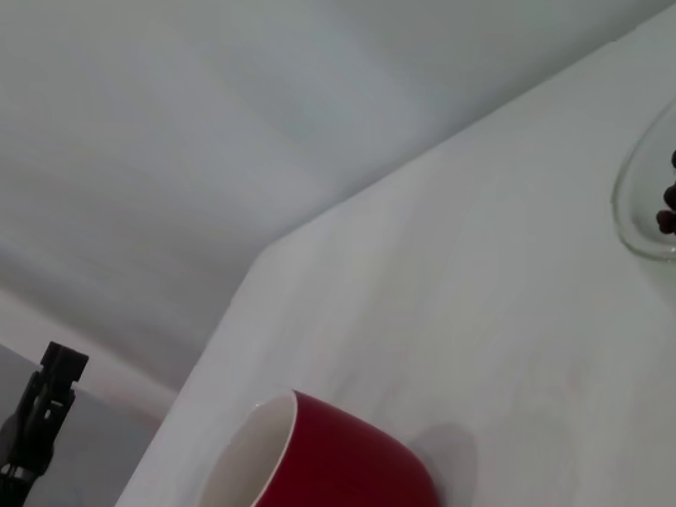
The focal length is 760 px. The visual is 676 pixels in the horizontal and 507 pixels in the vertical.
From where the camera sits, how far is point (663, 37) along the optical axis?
442 millimetres

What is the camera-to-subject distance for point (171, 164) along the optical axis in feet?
2.854

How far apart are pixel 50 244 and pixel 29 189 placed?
15.8cm

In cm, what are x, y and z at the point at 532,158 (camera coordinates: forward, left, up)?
(47.7, -11.9, 5.8)

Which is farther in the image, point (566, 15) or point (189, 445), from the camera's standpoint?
point (189, 445)

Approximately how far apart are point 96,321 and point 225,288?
0.451m

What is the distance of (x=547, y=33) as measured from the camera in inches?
21.16

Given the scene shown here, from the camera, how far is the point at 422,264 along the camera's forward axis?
515 mm

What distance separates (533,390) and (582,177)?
0.439ft

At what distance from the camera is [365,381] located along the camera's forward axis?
480 millimetres

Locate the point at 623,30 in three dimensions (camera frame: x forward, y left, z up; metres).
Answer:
(0.513, -0.186, 0.145)

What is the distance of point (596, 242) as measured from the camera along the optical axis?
0.360m

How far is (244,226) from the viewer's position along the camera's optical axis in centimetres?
92.6

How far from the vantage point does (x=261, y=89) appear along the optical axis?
0.704 m

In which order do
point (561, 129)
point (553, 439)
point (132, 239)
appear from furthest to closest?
point (132, 239)
point (561, 129)
point (553, 439)

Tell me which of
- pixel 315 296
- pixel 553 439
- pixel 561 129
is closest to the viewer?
pixel 553 439

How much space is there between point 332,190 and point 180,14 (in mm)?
230

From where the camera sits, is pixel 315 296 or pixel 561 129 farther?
pixel 315 296

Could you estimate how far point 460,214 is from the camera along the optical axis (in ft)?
1.694

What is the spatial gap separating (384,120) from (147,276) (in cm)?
60.2

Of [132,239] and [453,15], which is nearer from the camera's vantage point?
[453,15]

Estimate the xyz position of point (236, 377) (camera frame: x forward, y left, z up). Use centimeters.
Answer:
(73.1, 9.8, -11.9)

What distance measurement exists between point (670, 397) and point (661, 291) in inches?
2.02
